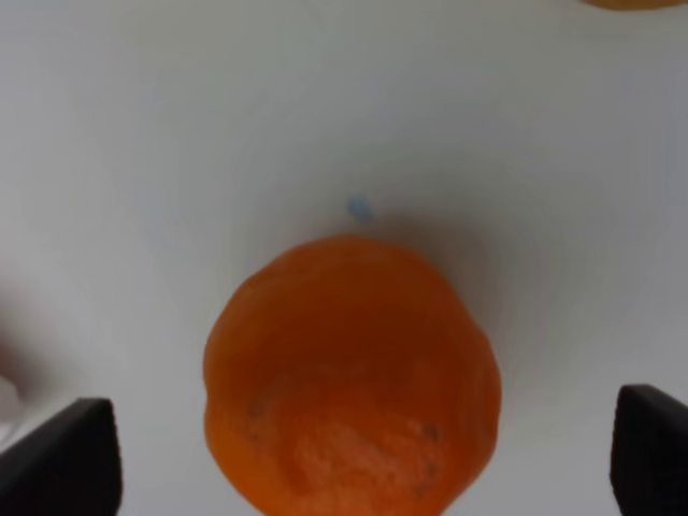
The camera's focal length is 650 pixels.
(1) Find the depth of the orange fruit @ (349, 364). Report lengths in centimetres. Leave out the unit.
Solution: 14.3
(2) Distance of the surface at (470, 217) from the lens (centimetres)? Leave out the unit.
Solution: 19.1
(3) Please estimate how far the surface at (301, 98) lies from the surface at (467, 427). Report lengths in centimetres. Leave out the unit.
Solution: 10.2
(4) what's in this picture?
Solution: a blurry close-up of a round orange object, maybe a fruit, on a pale surface, with dark gripper tips at the lower corners and bits of other things at the edges.
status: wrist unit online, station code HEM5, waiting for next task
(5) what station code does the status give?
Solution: station code HEM5
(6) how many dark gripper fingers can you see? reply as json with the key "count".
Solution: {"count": 2}
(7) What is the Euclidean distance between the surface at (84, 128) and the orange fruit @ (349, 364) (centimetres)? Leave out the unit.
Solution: 11.5
